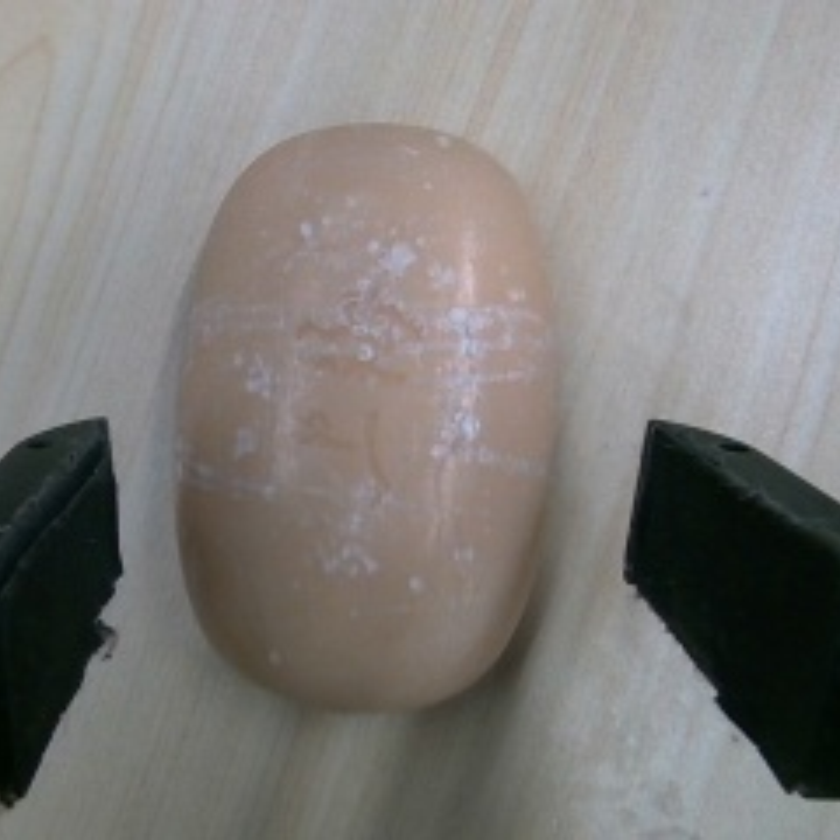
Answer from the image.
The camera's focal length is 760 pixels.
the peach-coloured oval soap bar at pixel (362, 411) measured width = 5.7 cm
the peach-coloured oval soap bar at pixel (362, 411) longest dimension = 9.1 cm
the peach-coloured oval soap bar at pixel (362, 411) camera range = 10.9 cm
